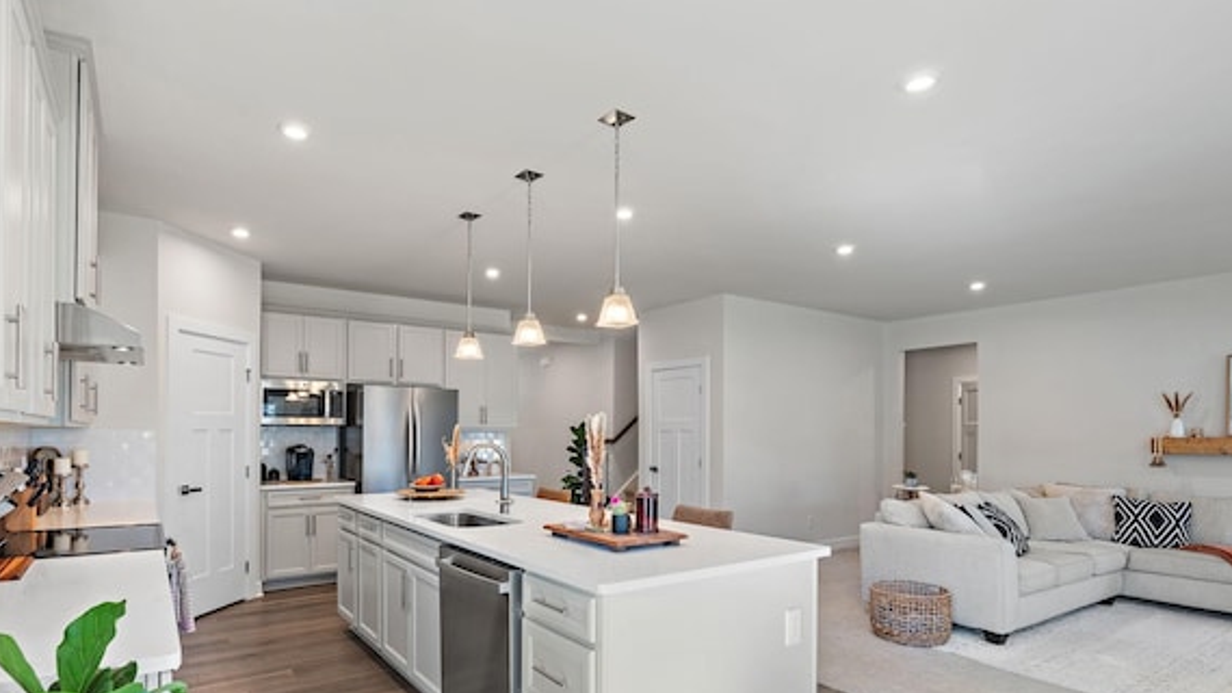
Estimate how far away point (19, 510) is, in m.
2.730
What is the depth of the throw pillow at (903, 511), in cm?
468.4
